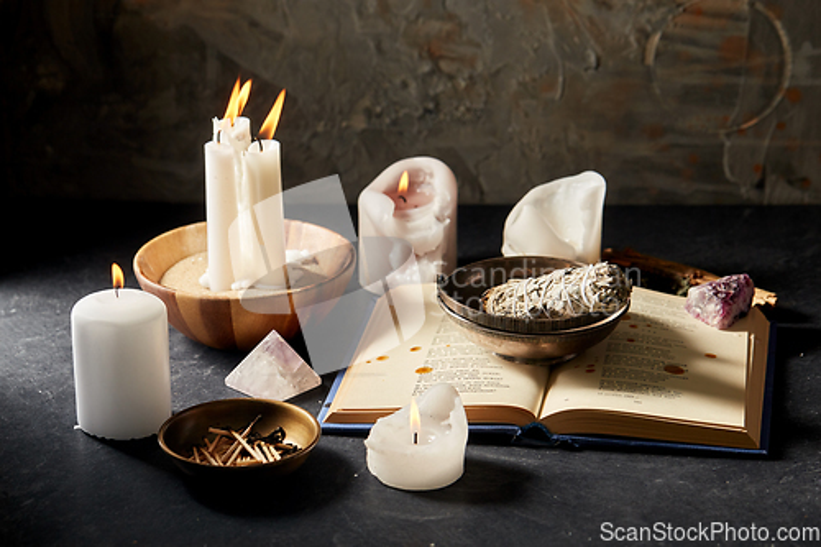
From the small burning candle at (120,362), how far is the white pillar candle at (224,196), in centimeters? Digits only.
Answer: 16.2
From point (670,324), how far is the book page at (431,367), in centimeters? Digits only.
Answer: 18.4
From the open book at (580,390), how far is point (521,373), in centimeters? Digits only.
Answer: 4.5
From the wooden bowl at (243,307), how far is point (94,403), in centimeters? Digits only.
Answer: 12.6
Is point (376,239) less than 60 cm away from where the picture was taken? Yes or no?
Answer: No.
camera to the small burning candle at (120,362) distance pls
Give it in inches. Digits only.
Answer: 31.4
